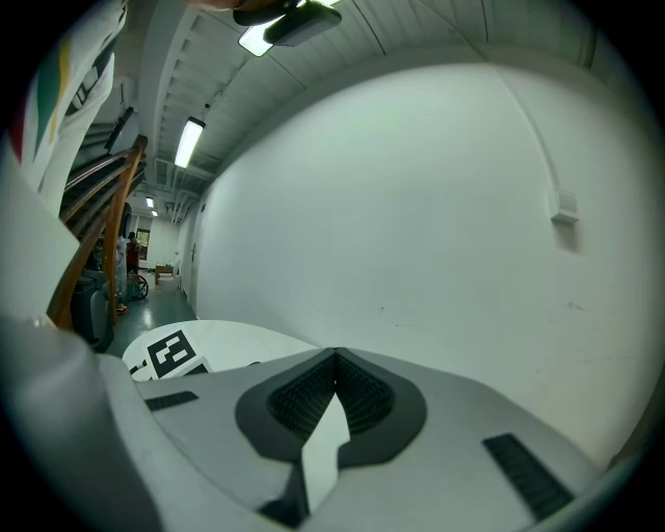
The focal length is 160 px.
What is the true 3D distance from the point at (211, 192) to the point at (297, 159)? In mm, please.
2210 mm
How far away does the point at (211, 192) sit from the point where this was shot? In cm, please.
200.4 cm
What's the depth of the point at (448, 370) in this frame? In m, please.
0.329 m
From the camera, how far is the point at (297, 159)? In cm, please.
78.8 cm
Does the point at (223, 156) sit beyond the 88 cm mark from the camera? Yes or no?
yes
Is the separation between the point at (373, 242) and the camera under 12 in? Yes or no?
no
